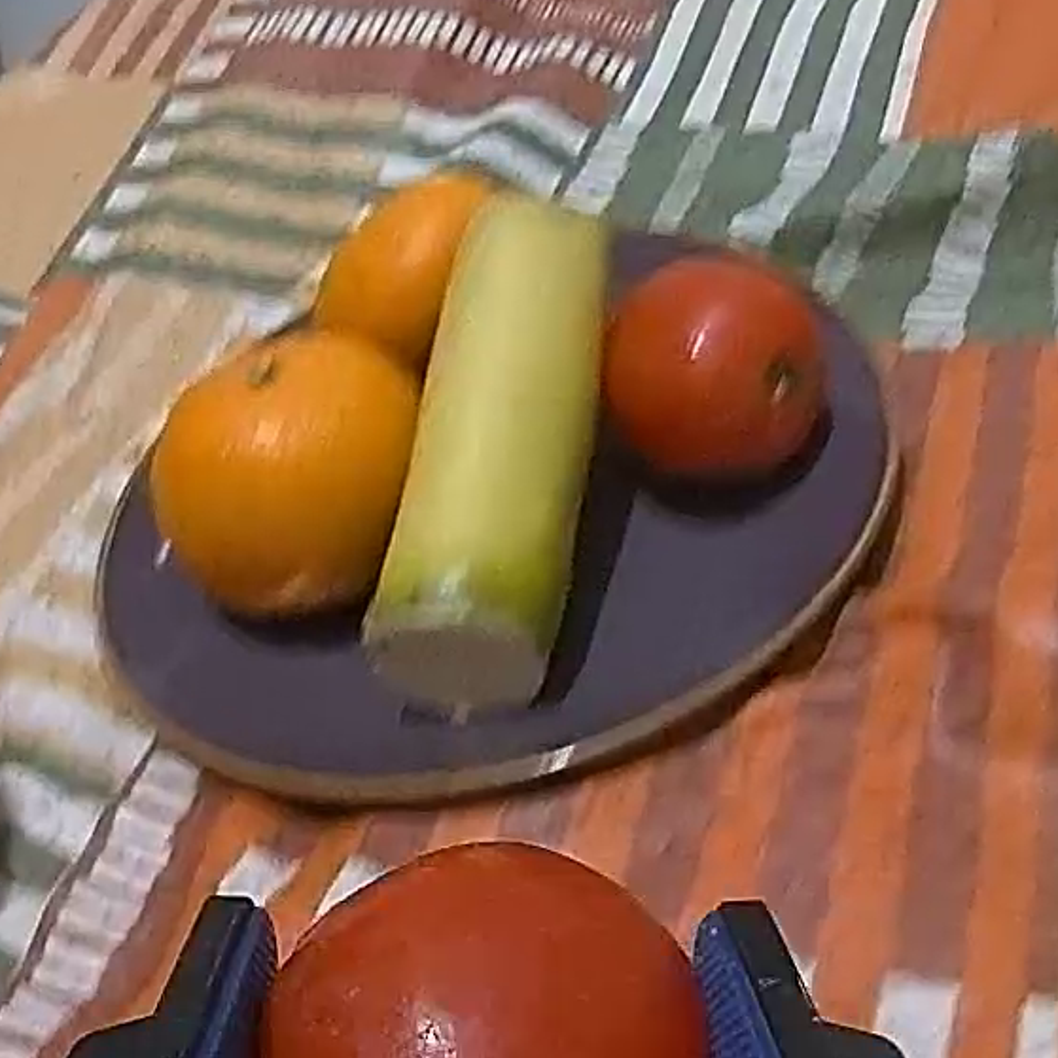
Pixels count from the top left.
Is the red tomato located at column 714, row 349 less than 3.7 centimetres wide? True or false? -> false
Going from the red round fruit located at column 483, row 1049 to the red tomato located at column 714, row 349, what are the camera-frame left/right, up/down and forward/back distances? I need it in centimetres. -> right 4.9 / up 9.7 / forward 13.9
in the image, relative to the dark round plate located at column 693, row 597, is the red round fruit located at column 483, row 1049 left or right? -> left
If the dark round plate located at column 693, row 597 were pushed to the red round fruit located at column 483, row 1049, would it move closer to the viewer or farther from the viewer? -> closer
To get to the red round fruit located at column 483, row 1049, what vertical direction in the photo does the dark round plate located at column 693, row 597 need to move in? -> down
